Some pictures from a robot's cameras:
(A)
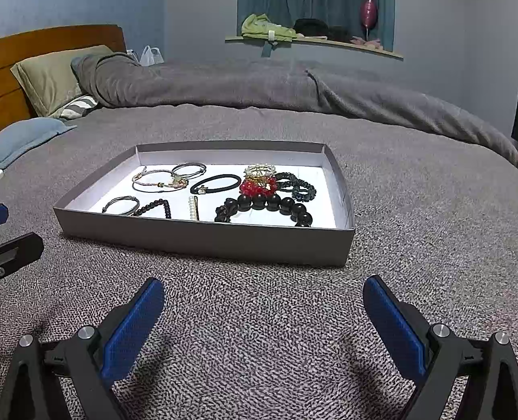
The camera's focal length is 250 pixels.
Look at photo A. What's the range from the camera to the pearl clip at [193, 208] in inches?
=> 10.0 inches
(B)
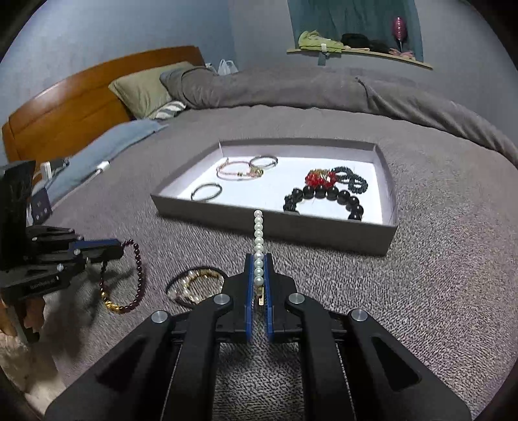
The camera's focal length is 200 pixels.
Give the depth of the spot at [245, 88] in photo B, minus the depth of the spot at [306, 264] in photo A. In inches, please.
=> 22.9 inches
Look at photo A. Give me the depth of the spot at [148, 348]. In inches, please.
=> 4.7 inches
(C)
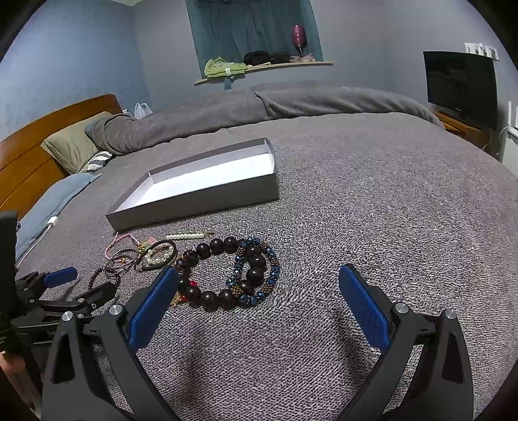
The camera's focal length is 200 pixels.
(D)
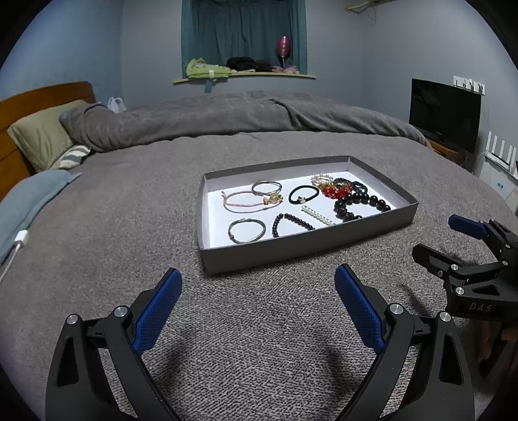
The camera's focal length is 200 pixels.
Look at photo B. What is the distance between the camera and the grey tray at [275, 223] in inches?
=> 7.1 inches
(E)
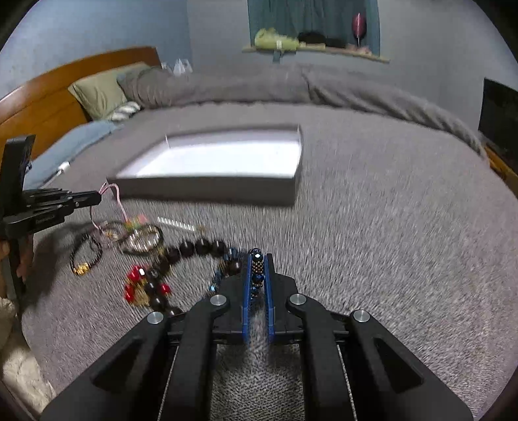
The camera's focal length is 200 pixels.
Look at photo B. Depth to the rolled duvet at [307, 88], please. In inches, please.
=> 24.4 inches
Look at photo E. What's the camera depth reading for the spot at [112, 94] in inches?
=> 32.7 inches
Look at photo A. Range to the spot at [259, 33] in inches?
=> 70.2 inches
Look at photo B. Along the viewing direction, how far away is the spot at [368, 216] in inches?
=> 7.6 inches
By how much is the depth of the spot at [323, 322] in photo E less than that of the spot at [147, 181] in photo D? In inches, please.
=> 12.9 inches
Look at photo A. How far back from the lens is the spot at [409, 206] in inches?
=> 9.9 inches
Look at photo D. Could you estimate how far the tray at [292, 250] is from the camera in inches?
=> 7.6 inches
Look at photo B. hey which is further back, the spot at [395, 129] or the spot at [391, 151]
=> the spot at [395, 129]
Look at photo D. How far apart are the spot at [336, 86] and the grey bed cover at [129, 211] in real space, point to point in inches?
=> 102.0 inches
